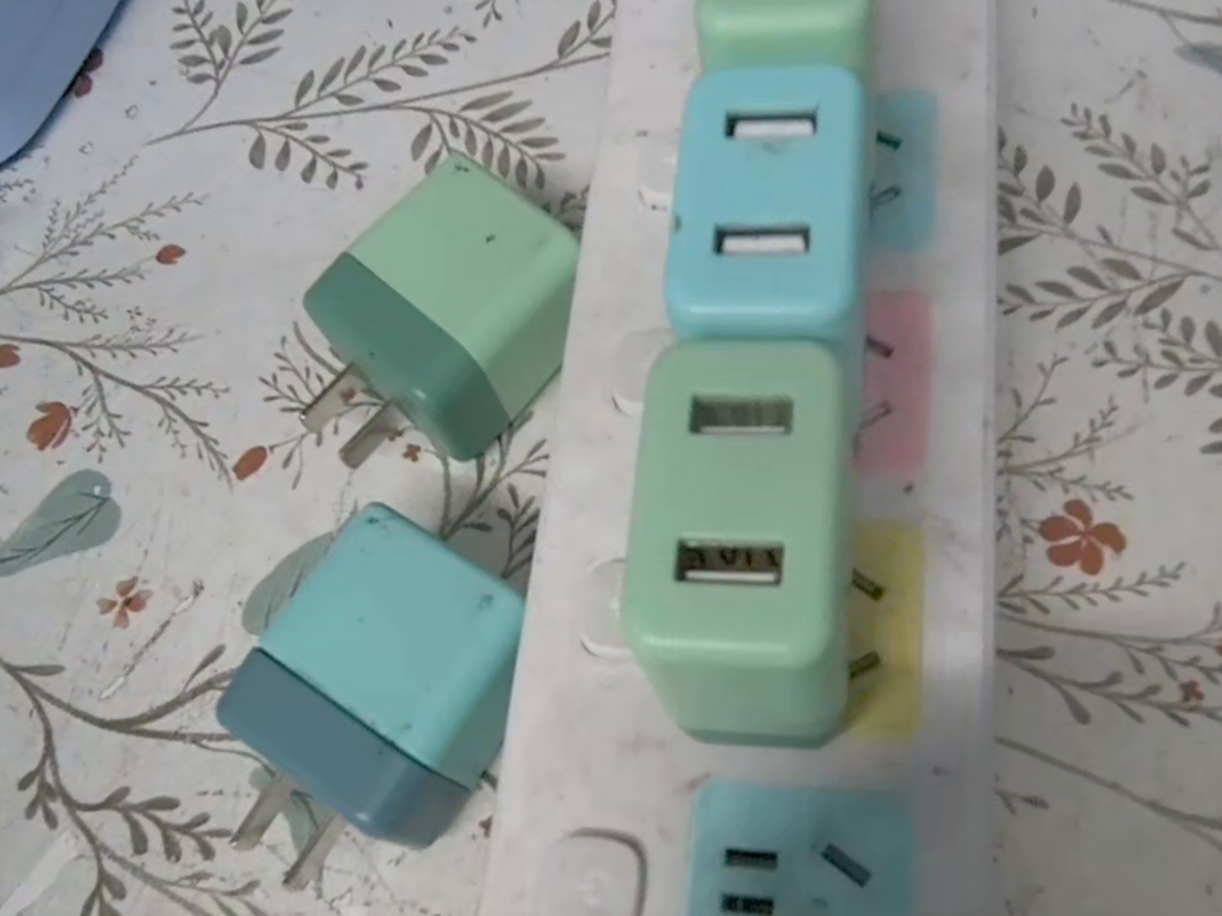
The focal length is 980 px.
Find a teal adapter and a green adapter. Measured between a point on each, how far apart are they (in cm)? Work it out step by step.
Teal adapter: at (371, 689), depth ≈ 16.7 cm
Green adapter: at (439, 303), depth ≈ 19.0 cm
Offset in the image plane ≈ 6.8 cm
Depth offset = 19.0 - 16.7 = 2.3 cm
Straight-line distance = √(offset in the image plane² + depth offset²) = √(6.8² + 2.3²) = 7.2 cm
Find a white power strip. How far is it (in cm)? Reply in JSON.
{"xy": [603, 768], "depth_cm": 15.4}
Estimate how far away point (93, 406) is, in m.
0.225
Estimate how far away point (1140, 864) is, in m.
0.168
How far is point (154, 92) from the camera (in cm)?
25.4
